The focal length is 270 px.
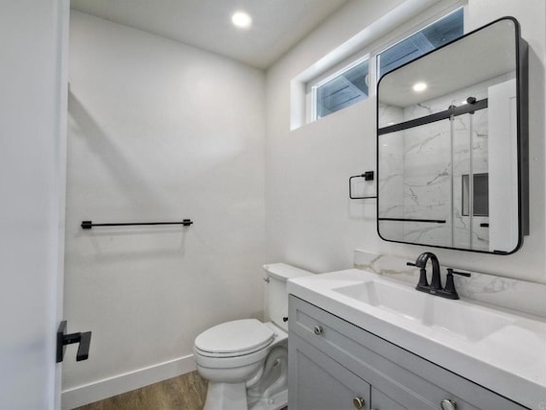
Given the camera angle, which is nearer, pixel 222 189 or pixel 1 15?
pixel 1 15

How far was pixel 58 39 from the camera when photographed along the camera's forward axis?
1.78 ft

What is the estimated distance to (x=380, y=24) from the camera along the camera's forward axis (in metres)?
1.49

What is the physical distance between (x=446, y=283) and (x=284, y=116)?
1.61 meters

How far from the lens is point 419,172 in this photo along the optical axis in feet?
4.28

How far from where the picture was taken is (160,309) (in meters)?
1.92

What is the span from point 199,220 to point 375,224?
1288 mm

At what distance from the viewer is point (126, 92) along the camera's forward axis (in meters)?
1.82

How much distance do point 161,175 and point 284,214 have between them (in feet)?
3.21

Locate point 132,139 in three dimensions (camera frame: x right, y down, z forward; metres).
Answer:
(-0.97, -0.45, 1.84)

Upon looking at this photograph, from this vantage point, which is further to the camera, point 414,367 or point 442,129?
point 442,129

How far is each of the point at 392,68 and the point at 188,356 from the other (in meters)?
2.35

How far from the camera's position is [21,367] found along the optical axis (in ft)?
1.17

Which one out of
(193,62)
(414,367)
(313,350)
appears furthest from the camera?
(193,62)

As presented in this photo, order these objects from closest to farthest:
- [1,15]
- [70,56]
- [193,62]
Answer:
[1,15], [70,56], [193,62]

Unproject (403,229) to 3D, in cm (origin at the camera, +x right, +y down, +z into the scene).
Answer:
(64, 12, 135)

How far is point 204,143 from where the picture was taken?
212 cm

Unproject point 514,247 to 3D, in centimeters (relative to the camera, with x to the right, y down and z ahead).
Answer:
(84, 15, 97)

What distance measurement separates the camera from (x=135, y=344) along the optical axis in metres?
1.84

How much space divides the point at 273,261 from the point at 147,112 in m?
1.49

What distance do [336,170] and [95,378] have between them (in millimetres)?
2040

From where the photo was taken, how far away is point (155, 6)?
5.38 ft

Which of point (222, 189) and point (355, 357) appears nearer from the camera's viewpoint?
point (355, 357)
